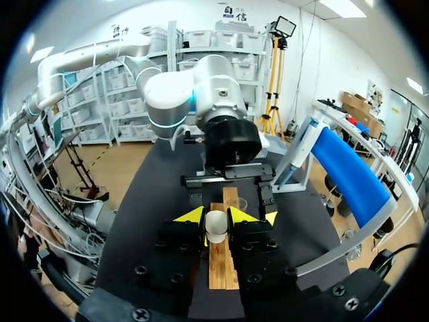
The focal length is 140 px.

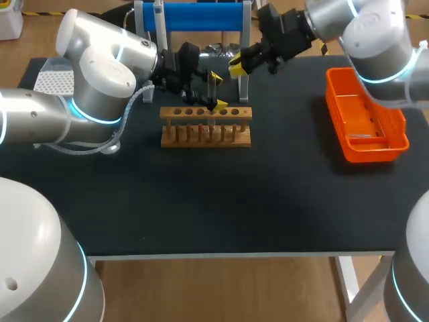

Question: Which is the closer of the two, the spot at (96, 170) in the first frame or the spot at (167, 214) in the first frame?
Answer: The spot at (167, 214) in the first frame

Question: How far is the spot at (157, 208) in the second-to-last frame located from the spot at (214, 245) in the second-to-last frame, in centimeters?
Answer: Approximately 20.5 cm

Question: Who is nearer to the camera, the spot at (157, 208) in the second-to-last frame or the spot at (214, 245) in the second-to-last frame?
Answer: The spot at (214, 245) in the second-to-last frame

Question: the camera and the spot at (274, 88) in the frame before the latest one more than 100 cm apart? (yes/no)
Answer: Yes

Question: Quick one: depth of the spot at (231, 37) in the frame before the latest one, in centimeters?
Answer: Approximately 124.5 cm

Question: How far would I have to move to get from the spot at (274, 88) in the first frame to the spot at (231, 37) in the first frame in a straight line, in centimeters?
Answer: Approximately 110.3 cm

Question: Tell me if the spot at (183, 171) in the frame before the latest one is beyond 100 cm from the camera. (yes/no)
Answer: No

